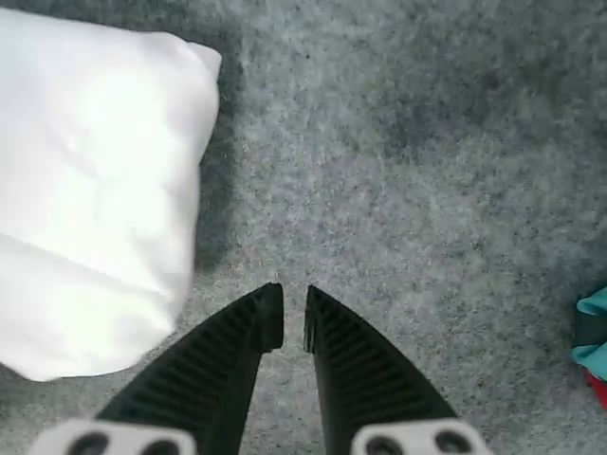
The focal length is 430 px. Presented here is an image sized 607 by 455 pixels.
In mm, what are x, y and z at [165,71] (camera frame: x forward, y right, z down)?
(154, -53, -56)

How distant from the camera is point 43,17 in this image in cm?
15.2

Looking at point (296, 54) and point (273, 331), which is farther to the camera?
point (296, 54)

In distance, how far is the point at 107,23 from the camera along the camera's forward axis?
0.516ft

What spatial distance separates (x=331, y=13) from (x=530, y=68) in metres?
0.078

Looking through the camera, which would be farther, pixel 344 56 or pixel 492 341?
pixel 492 341

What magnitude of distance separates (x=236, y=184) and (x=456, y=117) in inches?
3.68

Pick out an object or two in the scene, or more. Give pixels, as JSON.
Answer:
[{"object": "white shirt", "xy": [86, 181]}]

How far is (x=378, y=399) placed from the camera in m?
0.086

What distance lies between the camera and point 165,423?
0.078 meters

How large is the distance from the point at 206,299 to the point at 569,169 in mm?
170

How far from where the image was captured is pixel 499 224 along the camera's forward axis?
187 millimetres

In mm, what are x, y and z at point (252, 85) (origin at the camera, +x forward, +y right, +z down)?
(165, -23, -55)

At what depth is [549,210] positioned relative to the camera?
0.184 meters

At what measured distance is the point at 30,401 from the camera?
23.5 cm

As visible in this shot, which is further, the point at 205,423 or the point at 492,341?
the point at 492,341

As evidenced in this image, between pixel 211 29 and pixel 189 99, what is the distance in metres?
0.027

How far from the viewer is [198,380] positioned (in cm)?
9.0
